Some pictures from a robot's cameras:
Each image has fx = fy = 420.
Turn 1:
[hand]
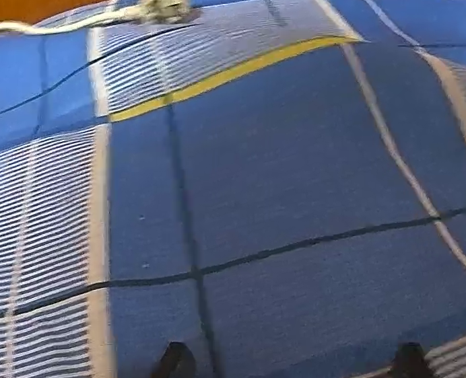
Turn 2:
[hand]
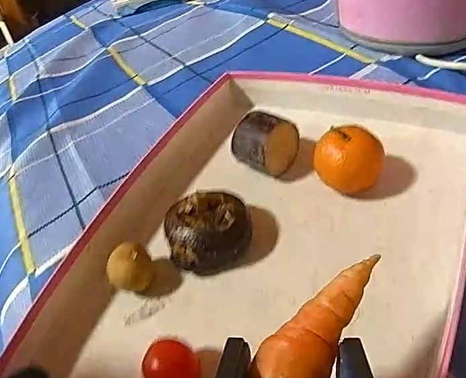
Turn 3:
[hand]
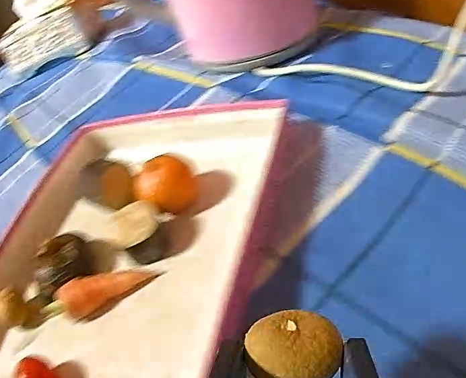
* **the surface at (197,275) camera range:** 9.0 inches
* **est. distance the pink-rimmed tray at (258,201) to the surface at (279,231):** 1.2 inches
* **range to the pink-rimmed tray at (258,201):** 8.6 inches
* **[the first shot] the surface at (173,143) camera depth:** 7.8 inches
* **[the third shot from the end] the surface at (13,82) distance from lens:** 10.1 inches
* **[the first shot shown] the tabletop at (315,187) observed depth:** 6.6 inches
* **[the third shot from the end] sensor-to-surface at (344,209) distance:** 6.3 inches
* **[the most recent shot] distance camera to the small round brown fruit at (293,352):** 4.2 inches
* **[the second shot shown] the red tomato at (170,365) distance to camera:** 6.2 inches
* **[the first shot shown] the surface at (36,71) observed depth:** 9.9 inches
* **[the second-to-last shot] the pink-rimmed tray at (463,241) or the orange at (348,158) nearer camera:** the pink-rimmed tray
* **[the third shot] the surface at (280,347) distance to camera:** 4.3 inches
